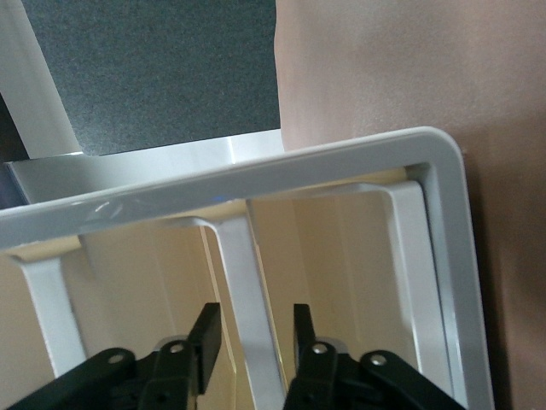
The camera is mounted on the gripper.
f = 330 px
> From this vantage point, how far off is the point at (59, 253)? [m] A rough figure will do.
0.12
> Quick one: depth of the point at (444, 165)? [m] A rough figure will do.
0.12
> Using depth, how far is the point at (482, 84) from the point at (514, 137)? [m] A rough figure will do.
0.02
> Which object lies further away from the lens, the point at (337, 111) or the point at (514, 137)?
point at (337, 111)
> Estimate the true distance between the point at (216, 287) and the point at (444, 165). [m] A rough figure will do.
0.17
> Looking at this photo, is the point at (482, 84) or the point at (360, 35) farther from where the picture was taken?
point at (360, 35)
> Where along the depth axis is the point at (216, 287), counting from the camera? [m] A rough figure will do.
0.23
